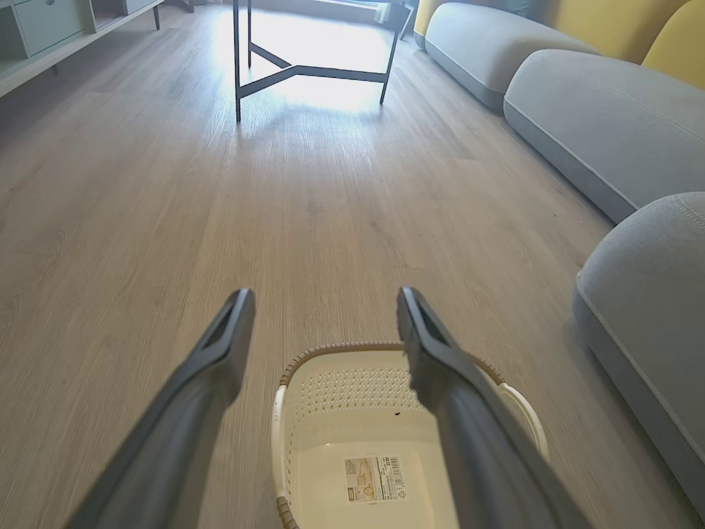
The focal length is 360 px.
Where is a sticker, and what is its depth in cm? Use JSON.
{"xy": [374, 472], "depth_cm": 49.6}
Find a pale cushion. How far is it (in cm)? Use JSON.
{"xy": [482, 39], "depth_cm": 176.4}
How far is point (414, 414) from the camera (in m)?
0.534
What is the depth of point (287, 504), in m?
0.342
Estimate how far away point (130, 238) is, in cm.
80.5
